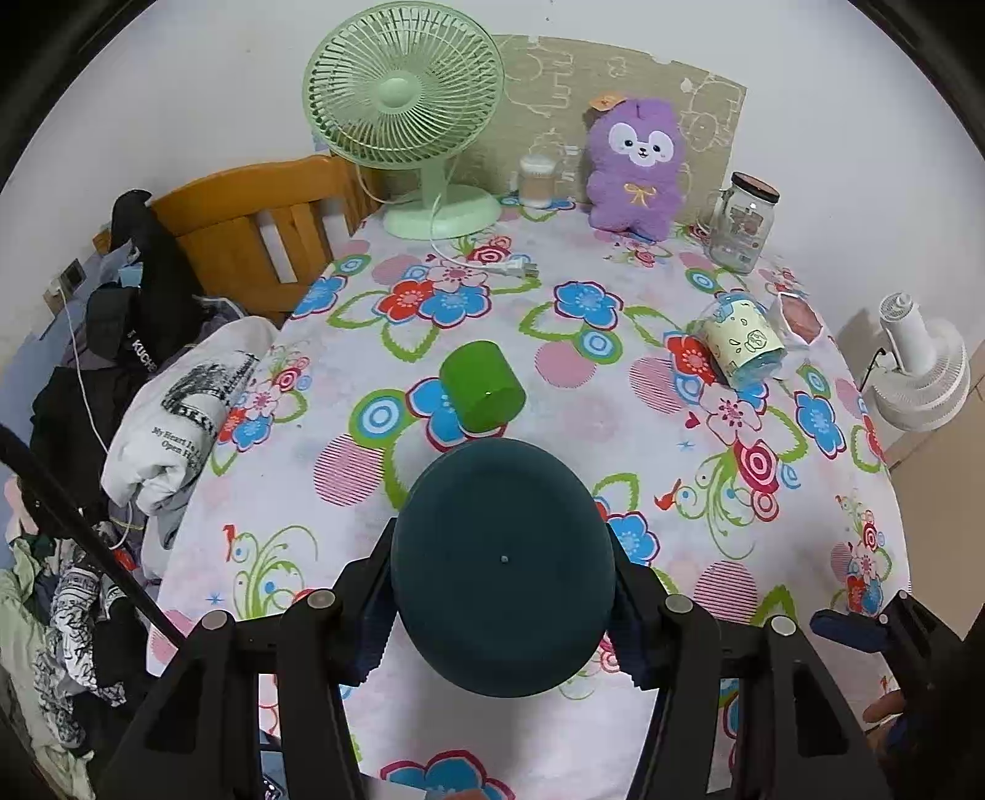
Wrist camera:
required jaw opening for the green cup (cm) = 4.8
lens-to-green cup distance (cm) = 24.8
